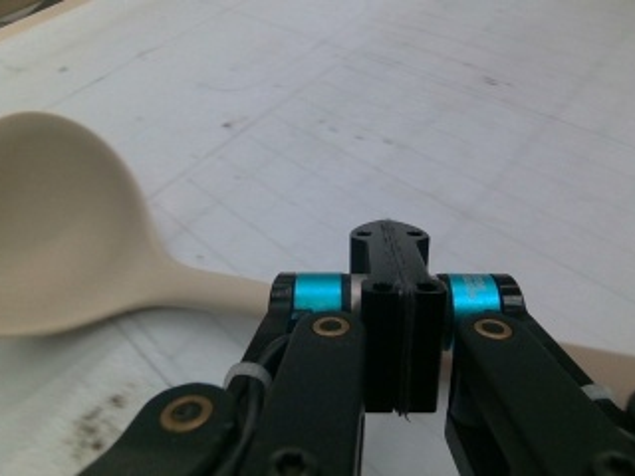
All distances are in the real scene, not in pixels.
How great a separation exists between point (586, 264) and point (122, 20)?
1.207ft

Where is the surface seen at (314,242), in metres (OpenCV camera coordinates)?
(-0.001, 0.002, 0.180)

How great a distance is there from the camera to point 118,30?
33.6cm

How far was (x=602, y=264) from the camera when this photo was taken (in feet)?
0.50

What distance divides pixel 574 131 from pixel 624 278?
0.08 m

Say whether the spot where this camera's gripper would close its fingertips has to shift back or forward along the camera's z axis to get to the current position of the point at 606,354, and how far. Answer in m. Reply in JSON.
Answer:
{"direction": "forward", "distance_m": 0.019}

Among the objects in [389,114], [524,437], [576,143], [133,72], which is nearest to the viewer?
[524,437]

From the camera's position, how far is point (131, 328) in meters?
0.17

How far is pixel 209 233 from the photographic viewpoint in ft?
0.62

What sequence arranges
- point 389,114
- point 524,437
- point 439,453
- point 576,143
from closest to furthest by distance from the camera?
1. point 524,437
2. point 439,453
3. point 576,143
4. point 389,114

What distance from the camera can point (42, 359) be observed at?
16.1 cm

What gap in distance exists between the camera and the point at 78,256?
0.588 feet

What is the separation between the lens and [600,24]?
0.25 m

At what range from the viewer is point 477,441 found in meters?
0.06

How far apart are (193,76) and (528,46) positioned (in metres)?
0.21

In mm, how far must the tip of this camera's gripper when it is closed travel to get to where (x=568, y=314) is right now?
80

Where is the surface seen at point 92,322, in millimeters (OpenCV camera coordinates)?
(-85, 32, 168)

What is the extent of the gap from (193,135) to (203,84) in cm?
5.1

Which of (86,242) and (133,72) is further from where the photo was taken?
(133,72)

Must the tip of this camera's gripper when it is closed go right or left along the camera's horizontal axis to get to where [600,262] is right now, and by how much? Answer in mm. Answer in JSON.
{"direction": "right", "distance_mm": 89}

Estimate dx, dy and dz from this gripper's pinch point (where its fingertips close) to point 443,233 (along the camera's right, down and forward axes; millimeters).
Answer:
(35, -8, 62)

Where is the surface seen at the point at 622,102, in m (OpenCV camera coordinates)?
(0.153, -0.068, 0.206)

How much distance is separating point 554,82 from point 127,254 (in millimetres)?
228

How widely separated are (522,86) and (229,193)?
0.16m

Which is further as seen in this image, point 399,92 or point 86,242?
point 399,92

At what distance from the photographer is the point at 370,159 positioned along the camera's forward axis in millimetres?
206
